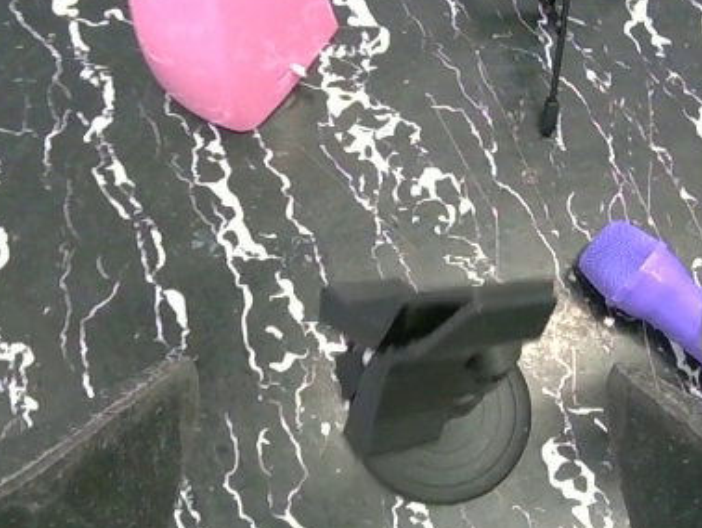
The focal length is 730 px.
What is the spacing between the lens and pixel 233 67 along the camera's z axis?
17.36 inches

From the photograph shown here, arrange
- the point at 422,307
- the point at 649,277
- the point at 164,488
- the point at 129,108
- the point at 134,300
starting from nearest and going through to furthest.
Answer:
the point at 164,488 < the point at 422,307 < the point at 649,277 < the point at 134,300 < the point at 129,108

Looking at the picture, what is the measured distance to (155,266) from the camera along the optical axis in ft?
1.565

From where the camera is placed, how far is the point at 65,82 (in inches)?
20.42

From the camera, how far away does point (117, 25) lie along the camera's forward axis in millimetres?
529

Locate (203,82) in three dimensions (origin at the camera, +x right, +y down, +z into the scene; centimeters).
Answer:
(-9.0, -11.1, 46.0)

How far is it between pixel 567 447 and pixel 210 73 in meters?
0.311

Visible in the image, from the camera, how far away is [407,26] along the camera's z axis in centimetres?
51.4

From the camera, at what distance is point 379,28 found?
0.516 meters

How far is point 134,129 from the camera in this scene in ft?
1.658

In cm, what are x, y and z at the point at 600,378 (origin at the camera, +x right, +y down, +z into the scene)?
(15.5, 7.1, 43.8)

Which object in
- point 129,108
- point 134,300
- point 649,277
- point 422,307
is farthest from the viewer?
point 129,108

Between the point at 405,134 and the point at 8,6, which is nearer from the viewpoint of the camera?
the point at 405,134

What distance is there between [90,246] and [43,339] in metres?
0.065

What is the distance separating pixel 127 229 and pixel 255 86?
0.124 metres

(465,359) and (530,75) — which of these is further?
(530,75)

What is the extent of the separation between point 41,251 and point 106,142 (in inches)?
3.31

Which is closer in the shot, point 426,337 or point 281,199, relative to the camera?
point 426,337

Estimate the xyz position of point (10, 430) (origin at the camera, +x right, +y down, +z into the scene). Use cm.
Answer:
(-20.7, 10.1, 45.4)

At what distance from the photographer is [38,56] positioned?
1.725 feet

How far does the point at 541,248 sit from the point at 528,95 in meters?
0.109

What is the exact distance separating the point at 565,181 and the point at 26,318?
357mm

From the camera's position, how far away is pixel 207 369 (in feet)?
1.498
